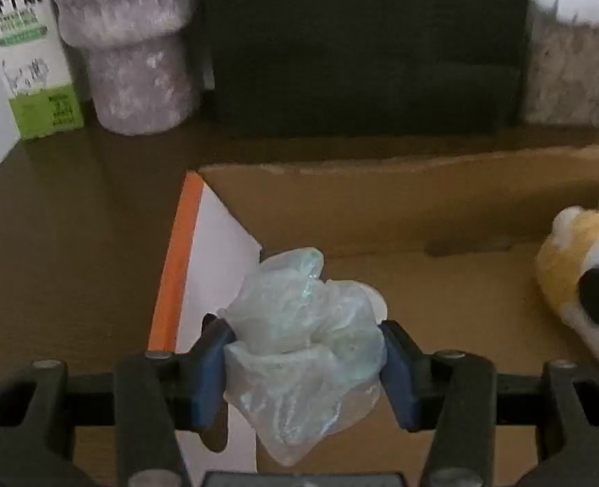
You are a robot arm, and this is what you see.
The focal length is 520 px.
the box @ 381,200 camera depth: 29.6 cm
the crumpled bag @ 301,344/the spot at 447,21 farther from lens: The spot at 447,21
depth of the spot at 524,441: 22.1 cm
lens-to-spot at 405,325 distance: 27.9 cm
camera range gap the spot at 403,246 over the spot at 268,419: 18.5 cm
farther item, the spot at 14,295 vs the spot at 137,463: The spot at 14,295
